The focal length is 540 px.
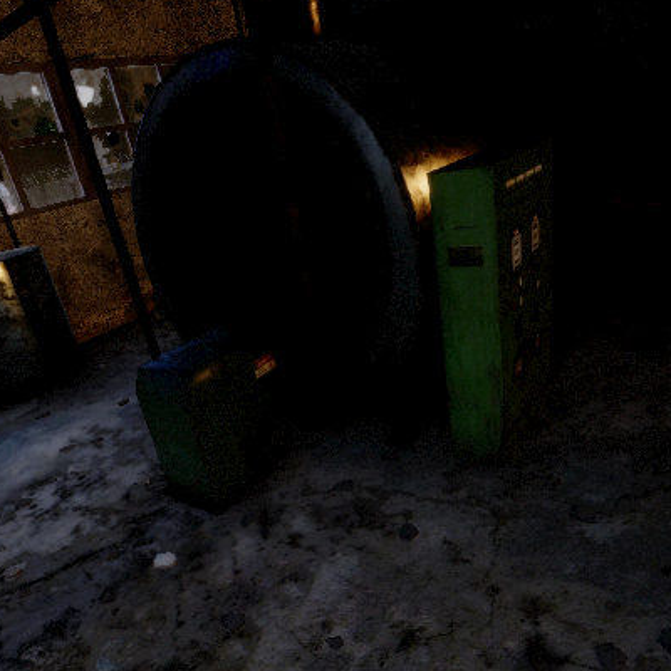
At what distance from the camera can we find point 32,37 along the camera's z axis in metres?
9.91

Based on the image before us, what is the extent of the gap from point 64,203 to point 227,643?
9743 mm

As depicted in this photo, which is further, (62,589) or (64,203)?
(64,203)

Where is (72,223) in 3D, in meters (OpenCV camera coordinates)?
(-5.29, -2.20, 10.60)

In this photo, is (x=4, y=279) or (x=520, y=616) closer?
(x=520, y=616)

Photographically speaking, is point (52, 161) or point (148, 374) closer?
point (148, 374)

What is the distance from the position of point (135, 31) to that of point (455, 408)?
11.2 m

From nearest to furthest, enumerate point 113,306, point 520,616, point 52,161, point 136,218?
1. point 520,616
2. point 136,218
3. point 113,306
4. point 52,161

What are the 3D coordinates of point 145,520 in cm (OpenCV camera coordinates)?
(-177, 173, 469)

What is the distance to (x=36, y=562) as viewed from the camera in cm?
434

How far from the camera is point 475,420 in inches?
183

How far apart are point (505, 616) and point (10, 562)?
413 centimetres

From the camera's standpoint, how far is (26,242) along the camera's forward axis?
9.85 meters

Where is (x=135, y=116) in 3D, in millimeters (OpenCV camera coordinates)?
(-11776, -12557, 31702)

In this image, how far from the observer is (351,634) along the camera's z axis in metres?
3.25

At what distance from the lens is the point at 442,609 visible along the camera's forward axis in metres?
3.36

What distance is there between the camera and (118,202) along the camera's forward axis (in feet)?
37.5

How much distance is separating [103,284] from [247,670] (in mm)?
9735

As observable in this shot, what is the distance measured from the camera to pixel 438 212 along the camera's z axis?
4.17 m

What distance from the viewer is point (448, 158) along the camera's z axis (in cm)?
482

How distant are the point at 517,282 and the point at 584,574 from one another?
2.18 metres

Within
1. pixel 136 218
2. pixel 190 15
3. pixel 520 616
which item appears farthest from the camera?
pixel 190 15

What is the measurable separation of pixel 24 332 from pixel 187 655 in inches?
257
